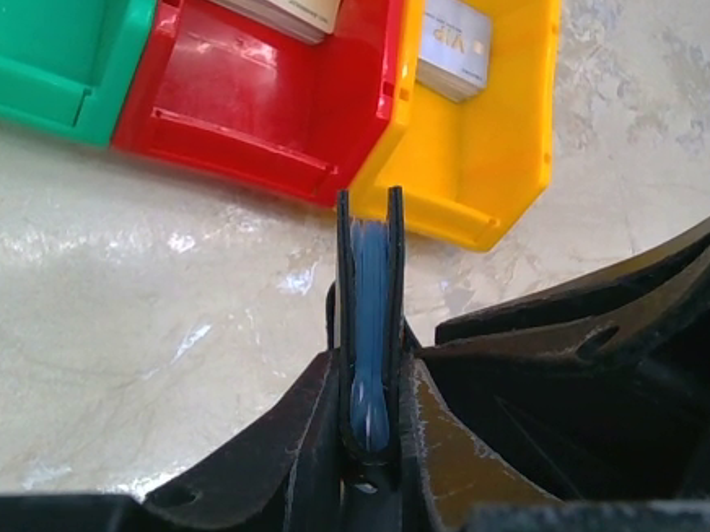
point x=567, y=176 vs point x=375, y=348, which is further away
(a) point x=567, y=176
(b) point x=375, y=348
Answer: (a) point x=567, y=176
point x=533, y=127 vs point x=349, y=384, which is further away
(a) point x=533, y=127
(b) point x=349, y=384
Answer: (a) point x=533, y=127
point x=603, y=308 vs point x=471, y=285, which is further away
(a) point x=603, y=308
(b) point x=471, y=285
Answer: (b) point x=471, y=285
